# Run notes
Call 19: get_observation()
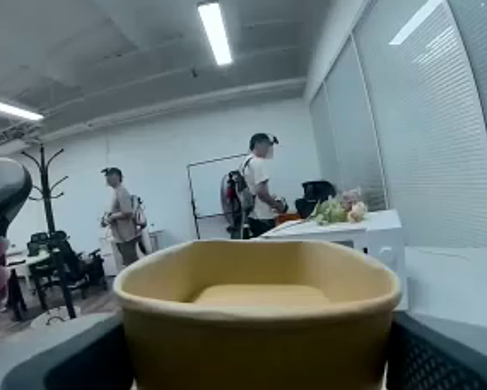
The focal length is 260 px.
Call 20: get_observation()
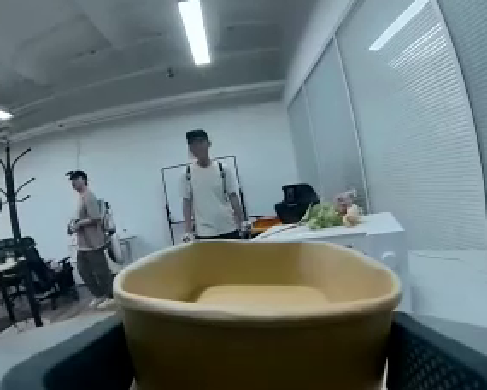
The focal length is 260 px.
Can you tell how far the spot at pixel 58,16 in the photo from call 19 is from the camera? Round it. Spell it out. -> two hundred ninety centimetres
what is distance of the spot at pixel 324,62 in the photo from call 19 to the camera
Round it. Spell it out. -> three hundred eight centimetres
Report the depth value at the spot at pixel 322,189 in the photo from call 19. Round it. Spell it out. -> two hundred forty-six centimetres
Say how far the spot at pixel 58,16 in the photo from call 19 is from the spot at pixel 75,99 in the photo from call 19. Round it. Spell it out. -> one hundred fifty-nine centimetres
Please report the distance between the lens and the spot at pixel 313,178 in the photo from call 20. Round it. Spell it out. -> three hundred eighty-two centimetres
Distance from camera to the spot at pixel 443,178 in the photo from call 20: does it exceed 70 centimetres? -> yep
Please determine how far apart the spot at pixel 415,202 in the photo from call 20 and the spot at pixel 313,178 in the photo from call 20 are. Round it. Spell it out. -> two hundred twenty-nine centimetres
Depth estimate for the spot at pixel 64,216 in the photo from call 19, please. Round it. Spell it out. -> five hundred thirty-three centimetres
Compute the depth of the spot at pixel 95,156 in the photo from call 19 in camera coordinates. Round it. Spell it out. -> five hundred twenty-one centimetres
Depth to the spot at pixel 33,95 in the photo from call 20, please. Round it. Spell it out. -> four hundred fifty-four centimetres
